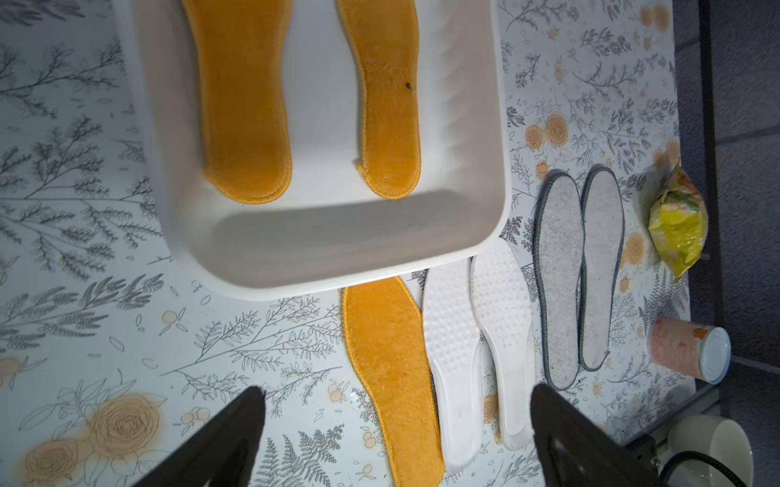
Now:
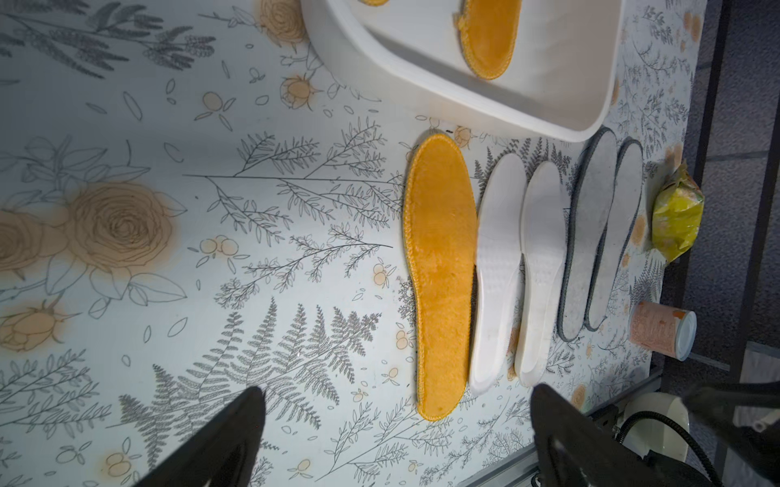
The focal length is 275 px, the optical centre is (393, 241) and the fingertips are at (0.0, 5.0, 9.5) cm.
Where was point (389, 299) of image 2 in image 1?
[349, 409]
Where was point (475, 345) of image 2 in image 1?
[446, 427]
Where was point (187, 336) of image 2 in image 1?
out of view
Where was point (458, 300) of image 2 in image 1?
[415, 394]
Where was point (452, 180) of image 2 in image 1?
[385, 295]
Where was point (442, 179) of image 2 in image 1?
[374, 299]
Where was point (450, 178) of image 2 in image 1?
[382, 295]
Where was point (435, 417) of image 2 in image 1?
out of view
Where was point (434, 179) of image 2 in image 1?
[365, 302]
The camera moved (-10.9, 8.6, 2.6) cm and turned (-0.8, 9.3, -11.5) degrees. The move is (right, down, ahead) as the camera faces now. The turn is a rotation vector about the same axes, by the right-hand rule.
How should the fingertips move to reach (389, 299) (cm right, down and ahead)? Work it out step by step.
Match in image 1: (349, 409)
Lens distortion: small
Corrected for the turn = (349, 409) rotated by (0.8, -9.3, 11.5) degrees = (268, 395)
Parallax in x = 268 - 389 = -121 px
Pixels from centre = 268 - 393 = -125 px
Depth = (focal length × move right - pixels from centre × move ahead) / parallax = (275 × (-10.9) - (-125) × 2.6) / (-121) = (-2997.5 - (-325)) / (-121) = -2672.5 / (-121) = 22.1 cm
Right of the camera ≈ -0.3 cm
Down from the camera ≈ 4.3 cm
Offset = (right, down, depth) - fingertips = (-0.3, 4.3, 22.1) - (0.0, 5.0, 9.5) = (-0.3, -0.7, 12.6) cm
Between the fingers? no
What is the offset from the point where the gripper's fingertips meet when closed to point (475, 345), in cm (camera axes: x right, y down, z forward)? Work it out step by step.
Match in image 1: (446, 427)
Lens distortion: small
Corrected for the turn = (446, 427) rotated by (0.8, -9.3, 11.5) degrees = (364, 422)
Parallax in x = 364 - 475 = -111 px
Pixels from centre = 364 - 393 = -29 px
Depth = (focal length × move right - pixels from centre × move ahead) / parallax = (275 × (-10.9) - (-29) × 2.6) / (-111) = (-2997.5 - (-75.4)) / (-111) = -2922.1 / (-111) = 26.3 cm
Right of the camera ≈ 7.9 cm
Down from the camera ≈ 9.3 cm
Offset = (right, down, depth) - fingertips = (7.9, 9.3, 26.3) - (0.0, 5.0, 9.5) = (7.9, 4.3, 16.8) cm
Between the fingers? no
